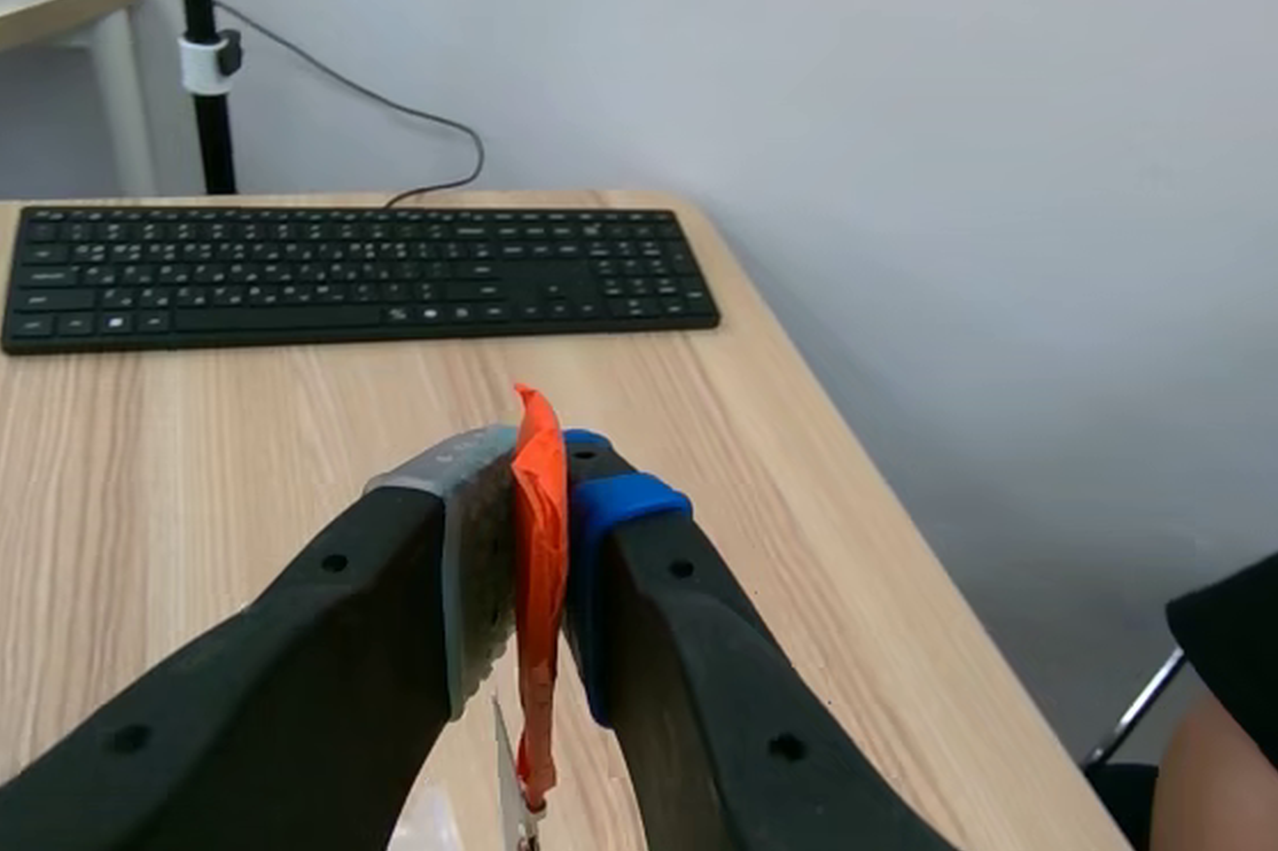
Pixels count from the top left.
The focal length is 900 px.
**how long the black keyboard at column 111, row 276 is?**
Estimated 0.408 m.

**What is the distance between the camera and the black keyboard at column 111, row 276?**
Depth: 0.497 m.

